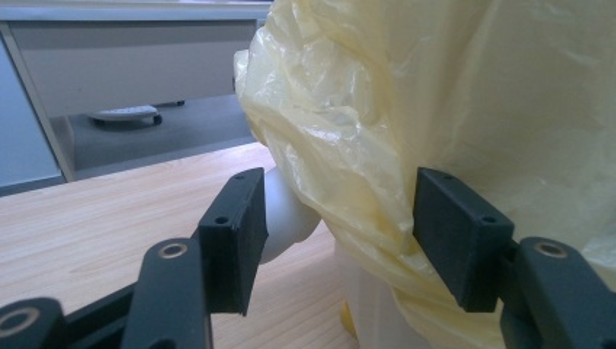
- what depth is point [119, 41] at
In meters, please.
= 1.232
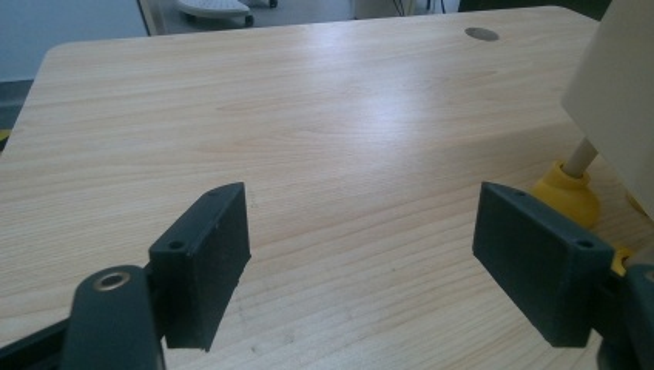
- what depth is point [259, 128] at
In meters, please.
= 0.293
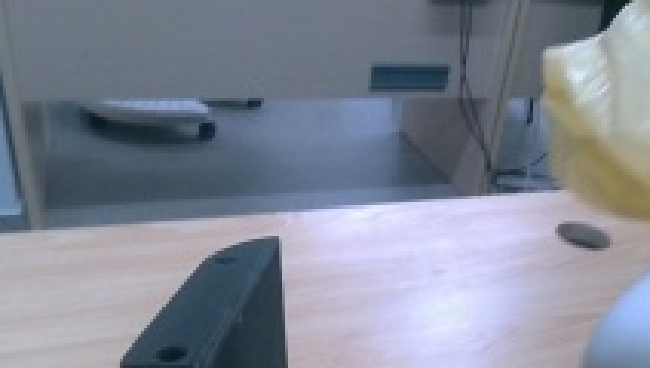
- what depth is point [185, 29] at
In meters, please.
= 1.495
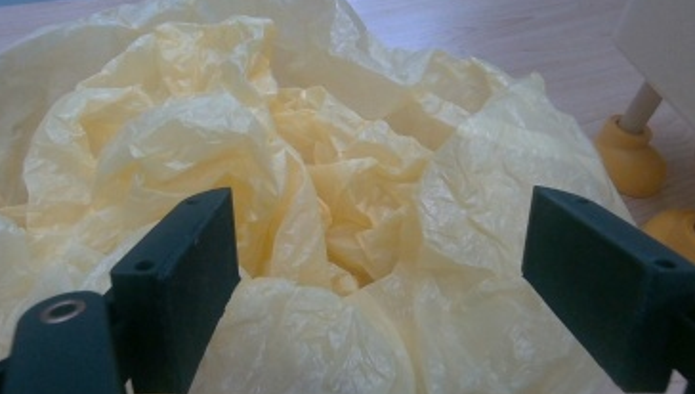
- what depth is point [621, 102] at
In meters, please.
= 0.311
